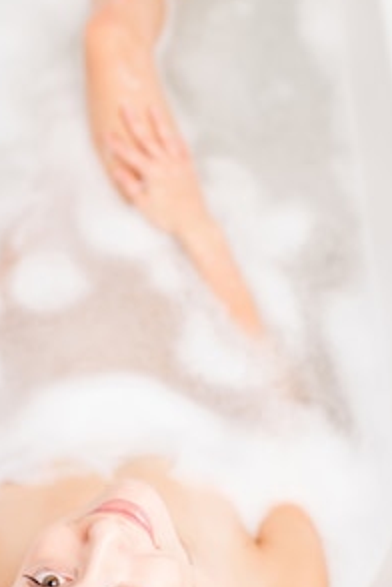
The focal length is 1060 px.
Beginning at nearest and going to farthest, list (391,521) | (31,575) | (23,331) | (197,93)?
(31,575) → (391,521) → (23,331) → (197,93)

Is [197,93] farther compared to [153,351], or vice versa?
[197,93]

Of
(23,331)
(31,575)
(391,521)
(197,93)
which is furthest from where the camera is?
(197,93)

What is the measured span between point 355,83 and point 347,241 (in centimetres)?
26

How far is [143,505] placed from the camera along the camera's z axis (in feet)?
3.49

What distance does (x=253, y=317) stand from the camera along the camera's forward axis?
1.49 m

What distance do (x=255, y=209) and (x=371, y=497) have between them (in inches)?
20.4

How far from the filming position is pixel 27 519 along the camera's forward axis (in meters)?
1.24

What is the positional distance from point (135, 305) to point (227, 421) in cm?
22

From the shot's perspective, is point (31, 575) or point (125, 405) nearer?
point (31, 575)

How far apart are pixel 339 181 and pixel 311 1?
376mm

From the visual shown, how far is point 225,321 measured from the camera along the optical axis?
149 cm

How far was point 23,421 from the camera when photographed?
1411 millimetres

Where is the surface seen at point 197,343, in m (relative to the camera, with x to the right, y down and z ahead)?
(0.00, 0.07, 1.48)

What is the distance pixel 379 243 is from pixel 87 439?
1.58 ft

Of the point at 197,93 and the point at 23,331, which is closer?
the point at 23,331

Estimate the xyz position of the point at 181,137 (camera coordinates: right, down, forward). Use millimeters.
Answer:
(-24, -243, 1674)

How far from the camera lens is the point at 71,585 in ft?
3.09

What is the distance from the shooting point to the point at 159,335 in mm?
1478

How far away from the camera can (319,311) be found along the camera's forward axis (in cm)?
150

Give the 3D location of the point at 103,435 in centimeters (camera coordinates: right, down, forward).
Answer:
(-12, 19, 140)

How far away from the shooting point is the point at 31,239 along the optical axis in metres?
1.58

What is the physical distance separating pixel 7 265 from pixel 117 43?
1.25 ft
